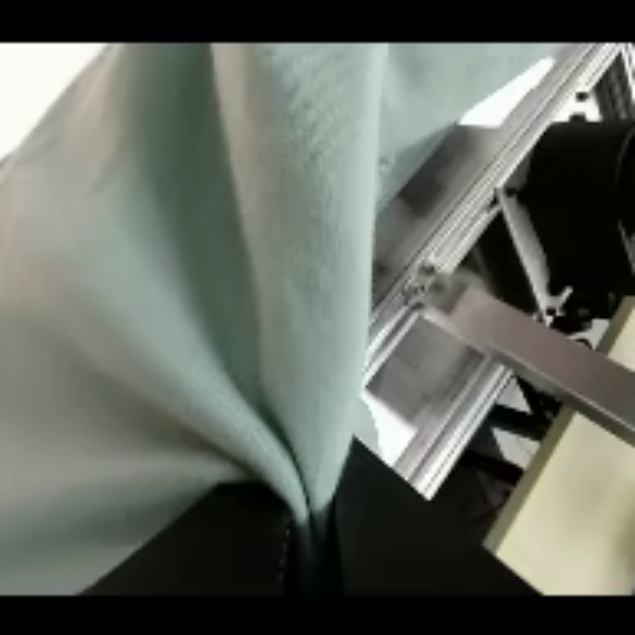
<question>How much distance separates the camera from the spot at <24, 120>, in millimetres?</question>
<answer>338 millimetres</answer>
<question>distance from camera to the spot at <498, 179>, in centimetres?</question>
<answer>58.3 centimetres</answer>
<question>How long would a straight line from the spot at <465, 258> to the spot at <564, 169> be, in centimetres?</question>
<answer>10.0 centimetres</answer>
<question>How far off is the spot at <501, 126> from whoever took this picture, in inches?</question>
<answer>23.6 inches</answer>
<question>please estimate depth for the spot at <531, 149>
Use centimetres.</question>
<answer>60.9 centimetres</answer>
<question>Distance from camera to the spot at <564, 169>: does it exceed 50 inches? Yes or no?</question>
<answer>No</answer>
